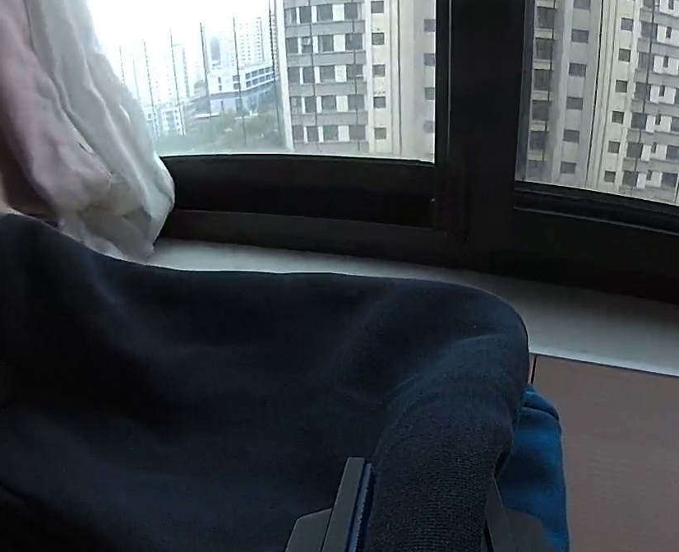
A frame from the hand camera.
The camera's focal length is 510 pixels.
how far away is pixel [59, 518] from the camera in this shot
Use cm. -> 12.8
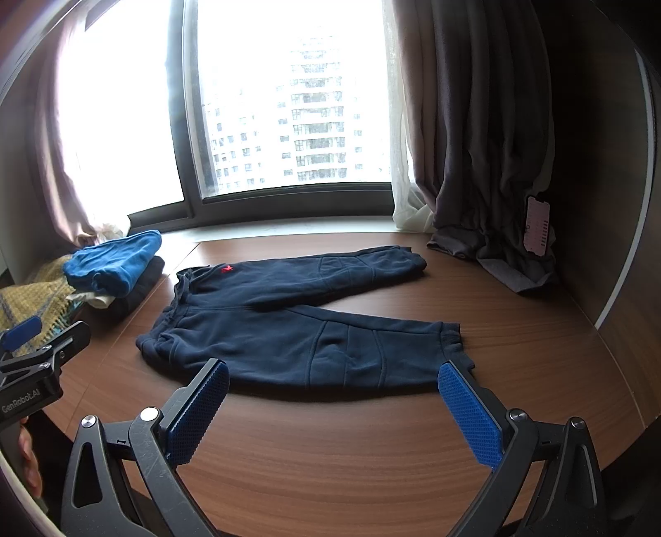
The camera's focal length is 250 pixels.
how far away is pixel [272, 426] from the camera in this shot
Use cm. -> 25.0
